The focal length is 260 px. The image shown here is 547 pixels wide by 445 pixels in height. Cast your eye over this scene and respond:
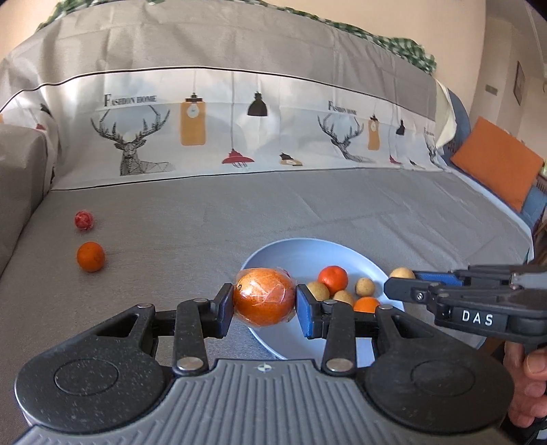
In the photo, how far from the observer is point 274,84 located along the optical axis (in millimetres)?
602

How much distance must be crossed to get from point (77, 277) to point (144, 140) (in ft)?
1.249

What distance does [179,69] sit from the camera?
488 mm

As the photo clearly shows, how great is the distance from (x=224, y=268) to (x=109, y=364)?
26.5 cm

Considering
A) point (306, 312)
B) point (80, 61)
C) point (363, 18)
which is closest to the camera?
point (306, 312)

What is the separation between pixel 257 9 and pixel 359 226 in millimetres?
623

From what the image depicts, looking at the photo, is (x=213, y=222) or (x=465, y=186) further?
(x=465, y=186)

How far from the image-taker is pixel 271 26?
20.97 inches

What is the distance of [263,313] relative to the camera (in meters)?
0.128

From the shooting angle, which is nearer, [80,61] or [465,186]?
[80,61]

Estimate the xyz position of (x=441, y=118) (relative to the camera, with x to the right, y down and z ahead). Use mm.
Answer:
(878, -554, 980)

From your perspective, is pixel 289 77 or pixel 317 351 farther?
pixel 289 77

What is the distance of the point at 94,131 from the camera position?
17.88 inches

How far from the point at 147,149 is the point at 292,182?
0.341 metres

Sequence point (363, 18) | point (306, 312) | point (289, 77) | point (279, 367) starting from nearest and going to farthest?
point (279, 367) < point (306, 312) < point (289, 77) < point (363, 18)

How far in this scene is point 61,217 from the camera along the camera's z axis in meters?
0.323

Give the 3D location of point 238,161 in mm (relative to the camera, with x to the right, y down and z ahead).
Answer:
(-68, -161, 591)

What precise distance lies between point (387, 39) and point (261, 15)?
0.642 m

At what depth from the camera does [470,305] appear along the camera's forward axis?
0.353ft

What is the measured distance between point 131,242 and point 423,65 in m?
1.333

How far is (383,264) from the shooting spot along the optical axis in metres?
0.368

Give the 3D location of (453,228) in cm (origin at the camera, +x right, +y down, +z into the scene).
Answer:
(46.7, -0.2, 51.5)

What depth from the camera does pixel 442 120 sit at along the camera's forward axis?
3.229ft
